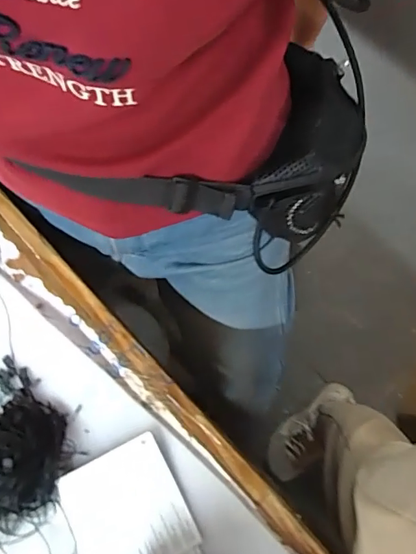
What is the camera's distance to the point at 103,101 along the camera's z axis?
0.266 metres

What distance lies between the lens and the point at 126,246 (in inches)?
17.53

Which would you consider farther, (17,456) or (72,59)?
(17,456)

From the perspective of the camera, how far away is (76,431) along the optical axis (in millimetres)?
426

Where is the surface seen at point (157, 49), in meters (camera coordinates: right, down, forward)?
(-0.025, -0.112, 0.231)

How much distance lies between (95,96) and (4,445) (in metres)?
0.294

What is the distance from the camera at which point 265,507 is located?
420 mm

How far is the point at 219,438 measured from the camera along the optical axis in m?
0.432

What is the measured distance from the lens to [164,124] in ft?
1.014

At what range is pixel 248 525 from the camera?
1.351ft

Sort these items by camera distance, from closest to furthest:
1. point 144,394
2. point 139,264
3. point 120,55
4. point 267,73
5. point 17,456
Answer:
point 120,55
point 267,73
point 17,456
point 144,394
point 139,264

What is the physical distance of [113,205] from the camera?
0.398 meters

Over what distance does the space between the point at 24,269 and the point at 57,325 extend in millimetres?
70

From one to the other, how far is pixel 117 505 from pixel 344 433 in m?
0.472

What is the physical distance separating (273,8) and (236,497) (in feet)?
1.265

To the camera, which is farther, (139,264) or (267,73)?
(139,264)

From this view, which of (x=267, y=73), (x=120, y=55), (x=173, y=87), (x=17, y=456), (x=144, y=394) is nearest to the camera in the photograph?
(x=120, y=55)

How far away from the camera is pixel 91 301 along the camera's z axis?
0.462 metres

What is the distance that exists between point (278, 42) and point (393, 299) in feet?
3.509

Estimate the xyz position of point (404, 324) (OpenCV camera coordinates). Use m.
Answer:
(0.507, 0.124, 1.247)

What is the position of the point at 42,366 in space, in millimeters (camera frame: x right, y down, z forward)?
(-155, 83, 438)

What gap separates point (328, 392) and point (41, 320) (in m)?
0.818

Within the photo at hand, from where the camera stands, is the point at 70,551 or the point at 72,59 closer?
the point at 72,59
